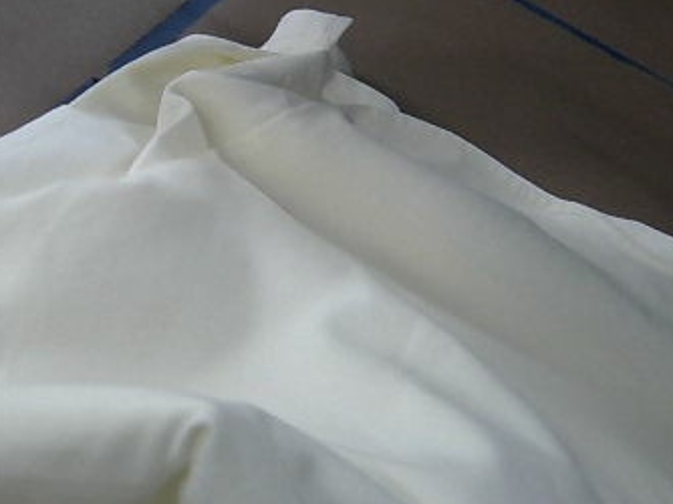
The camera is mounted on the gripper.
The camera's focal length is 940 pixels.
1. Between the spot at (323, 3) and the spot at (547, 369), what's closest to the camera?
the spot at (547, 369)
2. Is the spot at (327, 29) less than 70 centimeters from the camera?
yes
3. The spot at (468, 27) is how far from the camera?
approximately 50.6 centimeters
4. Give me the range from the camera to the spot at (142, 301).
approximately 26.0 centimeters
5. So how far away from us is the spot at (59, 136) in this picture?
approximately 29.7 centimeters
